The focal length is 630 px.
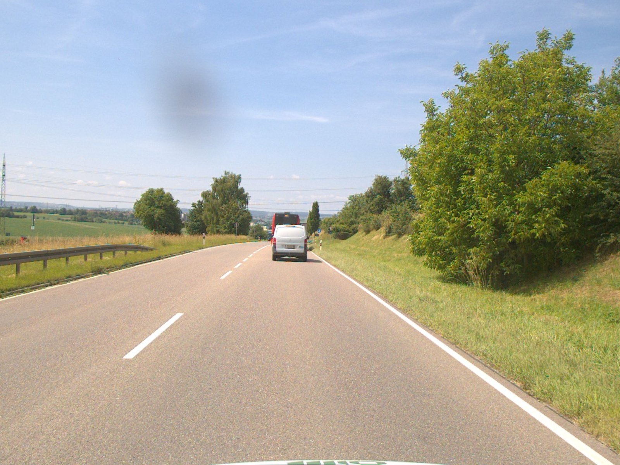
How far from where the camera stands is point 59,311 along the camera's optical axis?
11.5 metres

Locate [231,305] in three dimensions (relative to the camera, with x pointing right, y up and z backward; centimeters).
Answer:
(-159, -142, -1270)

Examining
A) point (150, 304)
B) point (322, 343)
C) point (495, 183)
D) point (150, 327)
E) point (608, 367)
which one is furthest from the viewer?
point (495, 183)

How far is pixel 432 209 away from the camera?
772 inches

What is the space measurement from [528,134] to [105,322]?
1273cm

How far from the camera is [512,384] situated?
645 cm

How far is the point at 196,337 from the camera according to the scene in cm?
890

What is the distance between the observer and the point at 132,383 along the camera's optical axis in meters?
6.21

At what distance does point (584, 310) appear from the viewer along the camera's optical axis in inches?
532

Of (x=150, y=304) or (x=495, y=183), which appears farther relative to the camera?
(x=495, y=183)

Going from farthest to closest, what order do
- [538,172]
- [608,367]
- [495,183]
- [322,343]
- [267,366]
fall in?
[538,172], [495,183], [322,343], [267,366], [608,367]

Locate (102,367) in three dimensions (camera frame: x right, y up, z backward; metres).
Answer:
(-2.29, -1.41, -6.88)

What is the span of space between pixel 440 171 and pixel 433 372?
13168 millimetres

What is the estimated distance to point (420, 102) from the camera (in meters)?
21.1

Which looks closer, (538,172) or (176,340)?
(176,340)

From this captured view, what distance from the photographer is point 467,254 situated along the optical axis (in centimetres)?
1911

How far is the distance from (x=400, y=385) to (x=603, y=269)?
1214cm

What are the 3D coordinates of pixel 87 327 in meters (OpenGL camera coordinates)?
(-3.44, -1.40, -9.66)

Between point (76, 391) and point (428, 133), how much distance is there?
56.6 ft

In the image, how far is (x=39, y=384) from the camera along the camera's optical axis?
19.9 ft

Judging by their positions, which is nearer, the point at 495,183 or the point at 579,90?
the point at 495,183

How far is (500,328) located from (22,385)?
6219 millimetres

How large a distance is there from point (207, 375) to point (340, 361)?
168cm
